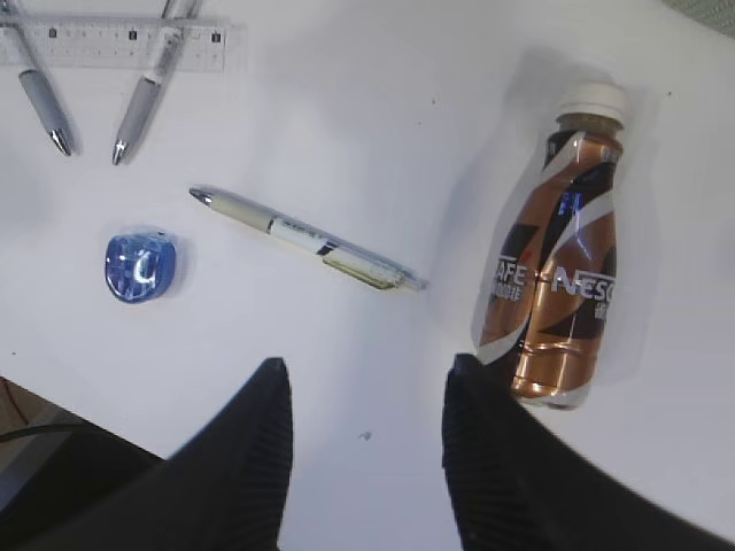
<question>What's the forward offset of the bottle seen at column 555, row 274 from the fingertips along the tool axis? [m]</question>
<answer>0.140 m.</answer>
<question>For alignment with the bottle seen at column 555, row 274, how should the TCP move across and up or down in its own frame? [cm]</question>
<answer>Right: 9.4 cm; down: 4.8 cm.</answer>
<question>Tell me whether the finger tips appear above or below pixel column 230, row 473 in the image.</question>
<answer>Above.</answer>
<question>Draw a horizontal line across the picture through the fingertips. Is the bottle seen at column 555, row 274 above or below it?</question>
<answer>Above.</answer>
